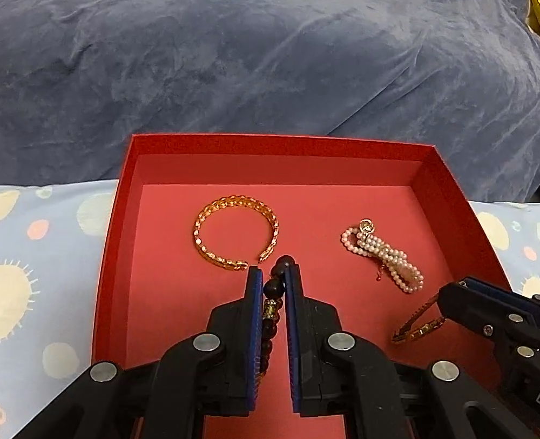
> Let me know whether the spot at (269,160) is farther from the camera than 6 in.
yes
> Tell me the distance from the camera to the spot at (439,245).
The spot at (439,245) sits about 9.9 in away.
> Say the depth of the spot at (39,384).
About 5.6 in from the camera.
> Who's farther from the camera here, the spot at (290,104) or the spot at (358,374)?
It's the spot at (290,104).
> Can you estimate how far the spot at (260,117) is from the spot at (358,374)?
That's roughly 24.1 in.
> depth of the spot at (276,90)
Its depth is about 23.7 in.
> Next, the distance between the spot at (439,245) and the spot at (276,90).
~18.1 in
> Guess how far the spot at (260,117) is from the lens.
About 24.8 in from the camera.
